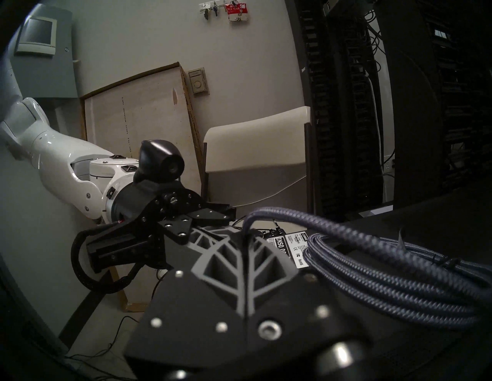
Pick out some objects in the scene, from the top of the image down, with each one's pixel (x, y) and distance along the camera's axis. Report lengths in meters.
1. red tag: [241, 9]; 0.823 m
2. black server rack: [338, 67]; 0.800 m
3. beige wall switch: [197, 78]; 0.924 m
4. brown framed board: [116, 117]; 0.903 m
5. white folding chair: [249, 166]; 0.794 m

